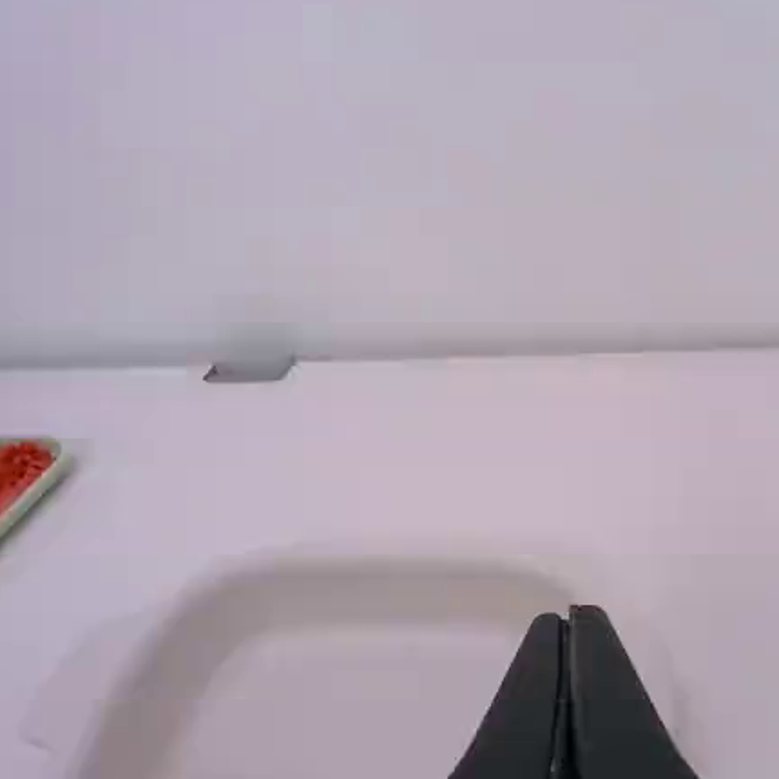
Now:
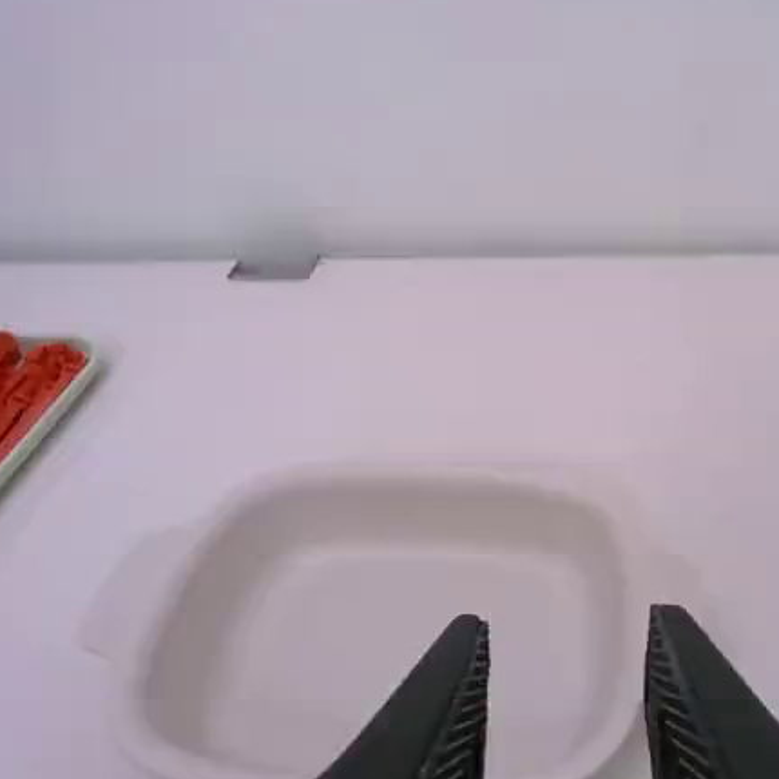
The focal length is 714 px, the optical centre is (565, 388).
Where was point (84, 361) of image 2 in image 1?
[51, 459]
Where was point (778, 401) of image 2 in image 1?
[734, 483]
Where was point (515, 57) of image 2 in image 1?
[479, 174]
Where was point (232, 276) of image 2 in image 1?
[207, 378]
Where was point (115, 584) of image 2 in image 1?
[63, 678]
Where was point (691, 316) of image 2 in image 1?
[649, 407]
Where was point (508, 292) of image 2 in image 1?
[474, 389]
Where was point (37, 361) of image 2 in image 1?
[3, 459]
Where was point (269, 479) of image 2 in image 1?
[230, 563]
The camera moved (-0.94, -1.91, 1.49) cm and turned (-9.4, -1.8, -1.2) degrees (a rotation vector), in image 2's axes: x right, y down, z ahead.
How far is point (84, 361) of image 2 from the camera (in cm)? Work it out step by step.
Same point in image 1: (51, 459)
Lens distortion: too large to triangulate
Depth: about 44.2 cm
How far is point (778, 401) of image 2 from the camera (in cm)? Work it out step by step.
Same point in image 1: (734, 483)
Lens distortion: small
Corrected for the turn = (734, 483) rotated by (9.4, 1.8, 1.2) degrees = (756, 369)
Shift in y = 369 - 401 = -32 px
Pixels from centre = 369 - 388 = -19 px
Depth = (focal length * move down - pixels from centre * move ahead) / shift = (714 * (-1.91) - (-19) * 1.49) / (-32) = (-1363.74 - (-28.31)) / (-32) = -1335.43 / (-32) = 41.7 cm
